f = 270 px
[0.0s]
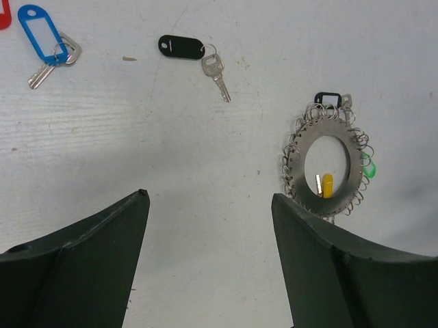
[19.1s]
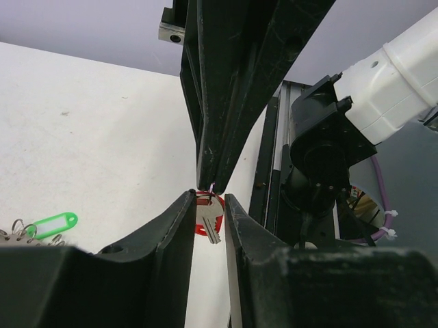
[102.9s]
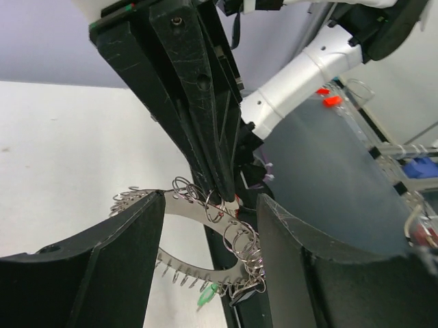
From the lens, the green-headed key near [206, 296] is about 0.400 m away.
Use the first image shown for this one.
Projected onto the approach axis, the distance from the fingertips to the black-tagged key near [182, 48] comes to 0.178 m.
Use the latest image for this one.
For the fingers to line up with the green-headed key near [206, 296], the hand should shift 0.012 m to the left.
